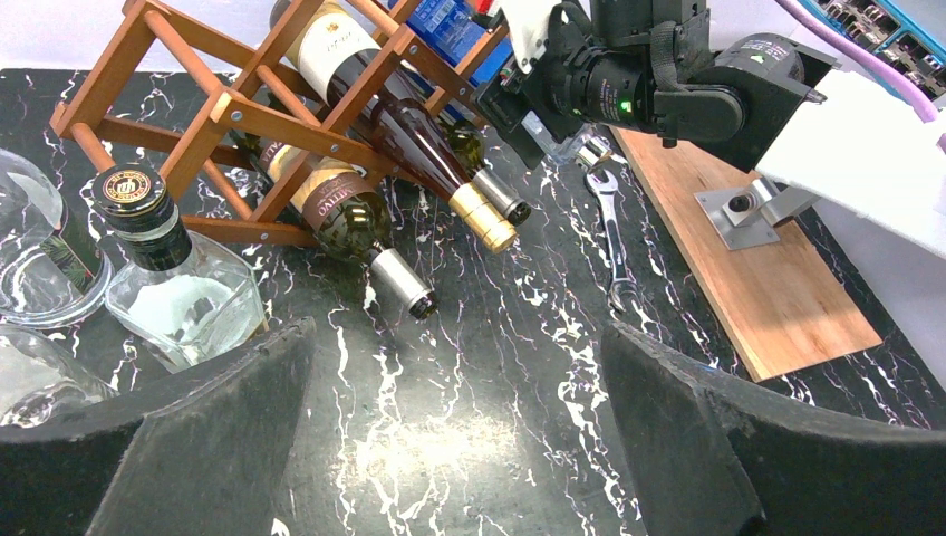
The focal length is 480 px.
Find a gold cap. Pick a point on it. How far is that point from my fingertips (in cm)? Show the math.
Where the fingertips would meet: at (456, 330), depth ≈ 14.9 cm
Gold cap: at (494, 229), depth ≈ 41.8 cm
Ahead = object depth − fingertip depth = 41.8 − 14.9 = 26.9 cm
Right of the fingertips ≈ 2.9 cm
Down from the fingertips ≈ -5.5 cm
Total distance = √(ahead² + right² + down²) = √(26.9² + 2.9² + (-5.5)²) = 27.6 cm
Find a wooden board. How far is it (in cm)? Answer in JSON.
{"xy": [793, 321], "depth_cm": 62.2}
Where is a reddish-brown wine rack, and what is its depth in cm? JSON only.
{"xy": [84, 123], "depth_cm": 36.1}
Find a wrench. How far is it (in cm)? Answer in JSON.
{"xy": [602, 187], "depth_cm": 67.9}
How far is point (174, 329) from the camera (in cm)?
27.7
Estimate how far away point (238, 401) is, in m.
0.10
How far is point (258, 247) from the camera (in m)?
0.52
